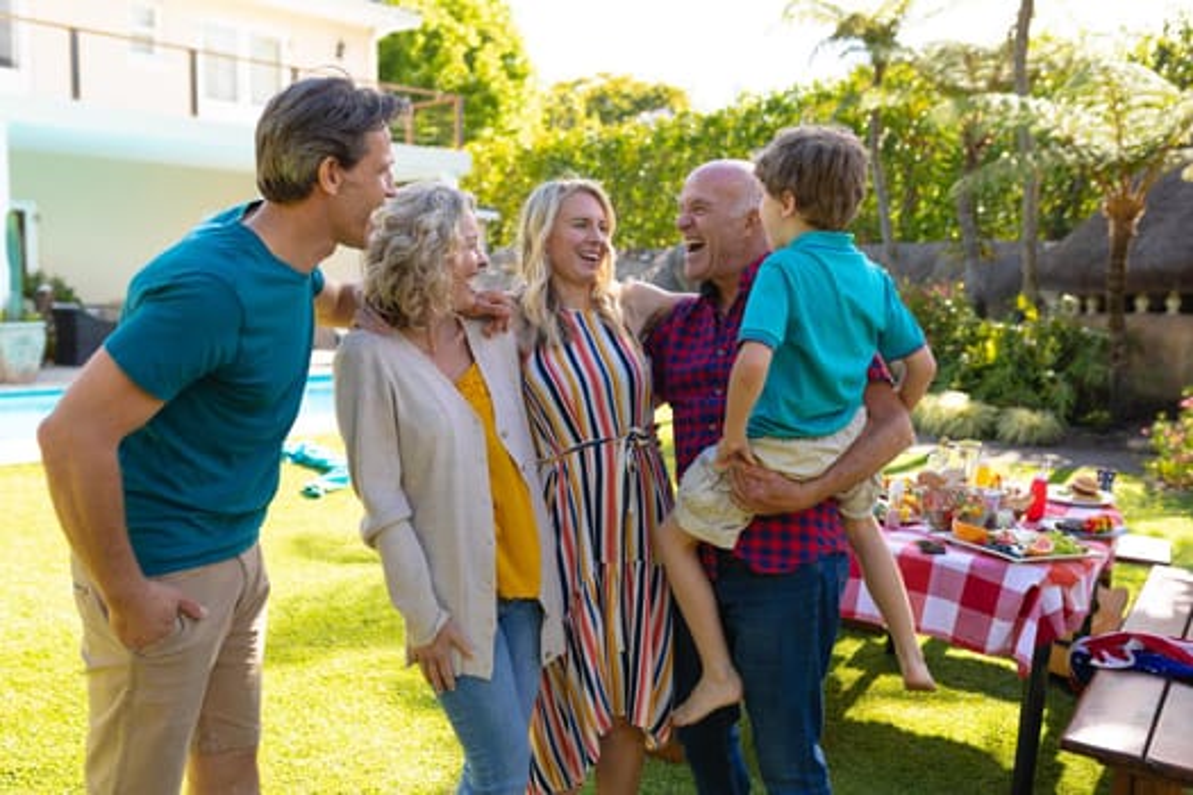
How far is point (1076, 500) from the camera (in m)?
4.68
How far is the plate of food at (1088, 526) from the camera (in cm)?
422.3
